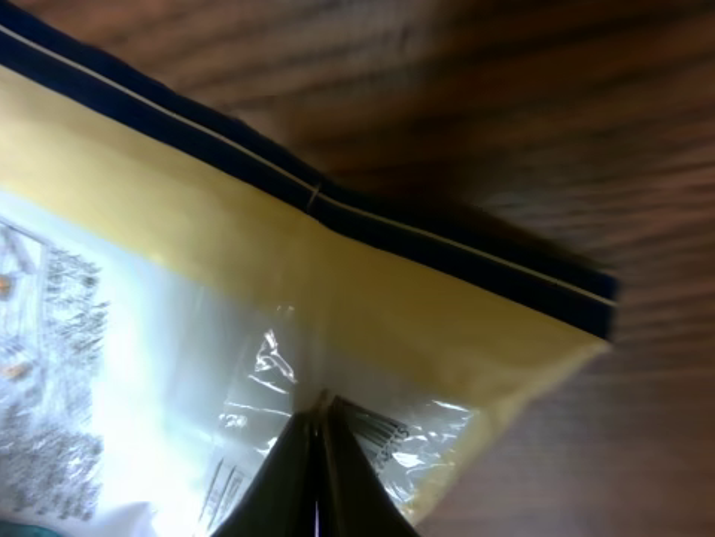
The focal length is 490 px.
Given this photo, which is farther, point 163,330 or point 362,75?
point 163,330

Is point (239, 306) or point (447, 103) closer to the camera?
point (447, 103)

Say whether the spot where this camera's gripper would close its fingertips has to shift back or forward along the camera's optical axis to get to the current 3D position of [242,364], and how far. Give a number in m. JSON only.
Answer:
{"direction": "forward", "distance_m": 0.022}

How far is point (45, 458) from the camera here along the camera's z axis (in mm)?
135

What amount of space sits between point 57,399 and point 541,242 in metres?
0.129

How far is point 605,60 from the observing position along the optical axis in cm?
7.9

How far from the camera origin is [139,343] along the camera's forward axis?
0.118 m

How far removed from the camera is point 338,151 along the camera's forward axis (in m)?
0.093

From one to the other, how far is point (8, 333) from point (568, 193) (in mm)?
137

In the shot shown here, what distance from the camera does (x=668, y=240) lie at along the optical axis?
0.093 metres

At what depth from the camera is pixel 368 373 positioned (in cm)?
11.4

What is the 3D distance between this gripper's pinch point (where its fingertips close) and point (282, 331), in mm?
28

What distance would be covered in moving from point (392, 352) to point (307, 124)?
54mm

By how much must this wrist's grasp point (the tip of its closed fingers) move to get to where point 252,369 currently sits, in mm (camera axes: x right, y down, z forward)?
(-17, -10, 22)

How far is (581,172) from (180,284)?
8.7cm

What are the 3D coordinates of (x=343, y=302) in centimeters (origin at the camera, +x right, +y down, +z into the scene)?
(-0.3, 0.7, 10.9)

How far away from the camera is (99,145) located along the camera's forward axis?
0.099m

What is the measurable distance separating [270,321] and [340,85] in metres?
0.055

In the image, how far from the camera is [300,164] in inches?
3.80

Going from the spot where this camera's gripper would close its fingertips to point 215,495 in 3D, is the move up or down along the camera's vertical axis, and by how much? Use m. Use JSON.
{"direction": "down", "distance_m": 0.030}

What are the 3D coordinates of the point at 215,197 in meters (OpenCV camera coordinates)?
(-0.031, -0.015, 0.102)

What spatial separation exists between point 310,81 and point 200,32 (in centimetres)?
2.2

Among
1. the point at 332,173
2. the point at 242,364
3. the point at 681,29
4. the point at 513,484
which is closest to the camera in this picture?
the point at 681,29

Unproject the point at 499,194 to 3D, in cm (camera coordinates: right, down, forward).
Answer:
(2.6, -1.4, 9.3)

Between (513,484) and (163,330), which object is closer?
(163,330)

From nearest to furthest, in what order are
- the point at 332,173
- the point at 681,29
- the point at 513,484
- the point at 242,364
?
the point at 681,29
the point at 332,173
the point at 242,364
the point at 513,484

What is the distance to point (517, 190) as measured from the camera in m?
0.092
